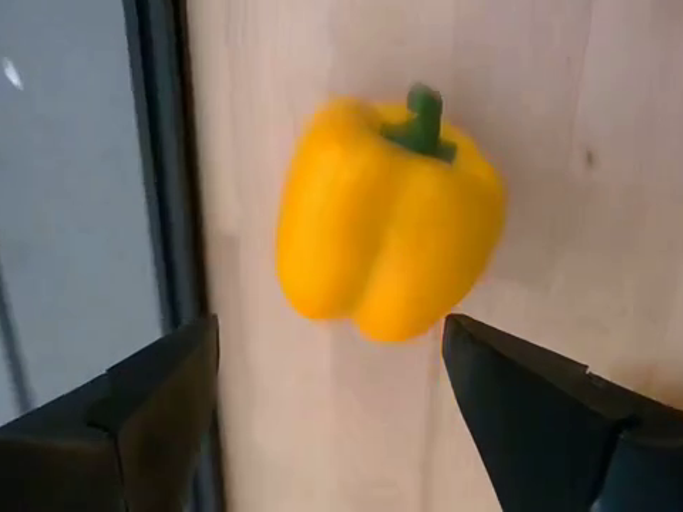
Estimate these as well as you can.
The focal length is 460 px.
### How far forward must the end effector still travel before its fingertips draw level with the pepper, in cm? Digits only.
3.4

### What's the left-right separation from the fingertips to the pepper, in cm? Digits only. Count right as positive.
1.7

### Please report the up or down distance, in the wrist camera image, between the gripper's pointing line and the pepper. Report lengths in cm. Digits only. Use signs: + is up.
2.0

